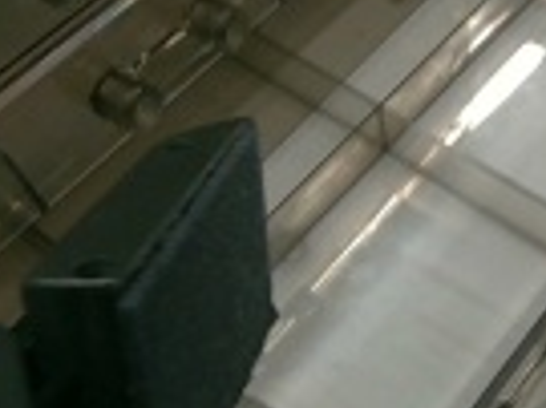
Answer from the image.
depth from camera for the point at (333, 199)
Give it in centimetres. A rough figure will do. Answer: About 22 centimetres
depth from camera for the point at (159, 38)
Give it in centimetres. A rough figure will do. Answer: About 19 centimetres
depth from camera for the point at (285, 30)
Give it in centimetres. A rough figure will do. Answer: About 26 centimetres
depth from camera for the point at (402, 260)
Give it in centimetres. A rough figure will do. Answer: About 21 centimetres
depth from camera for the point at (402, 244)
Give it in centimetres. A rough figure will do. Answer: About 21 centimetres
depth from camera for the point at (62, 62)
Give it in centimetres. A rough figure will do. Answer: About 17 centimetres
